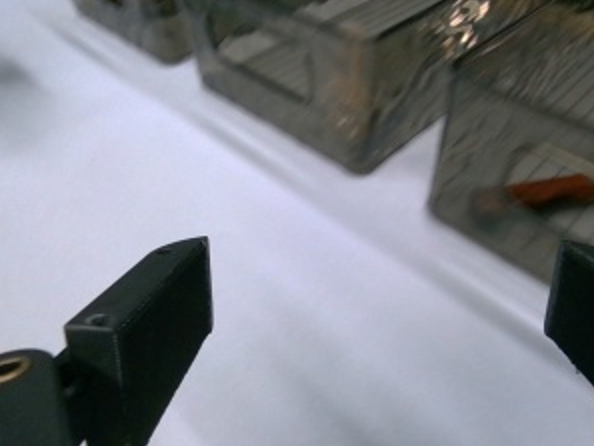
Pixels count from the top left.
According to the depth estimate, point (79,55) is 0.35 m from the camera.
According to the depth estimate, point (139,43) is 0.34 m from the camera.
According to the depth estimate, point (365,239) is 0.20 m from the camera.
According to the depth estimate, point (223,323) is 0.18 m from the camera.
